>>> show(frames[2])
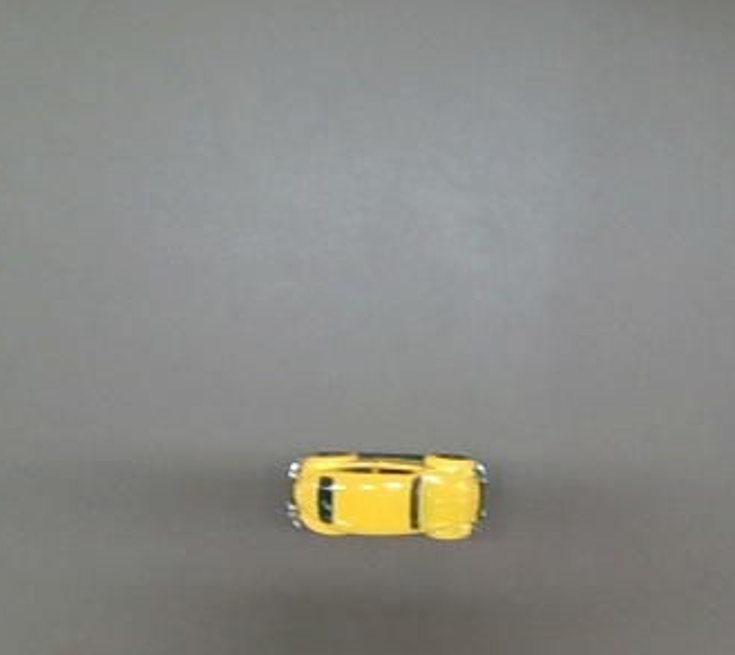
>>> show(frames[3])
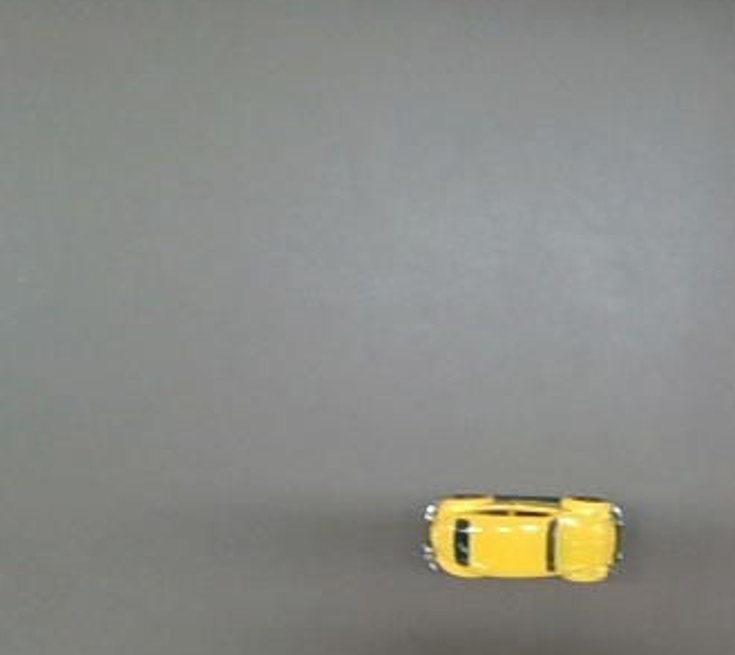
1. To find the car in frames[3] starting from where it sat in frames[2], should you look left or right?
right
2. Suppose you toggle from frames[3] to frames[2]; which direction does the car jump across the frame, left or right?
left
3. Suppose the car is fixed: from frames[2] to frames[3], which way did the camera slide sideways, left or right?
left
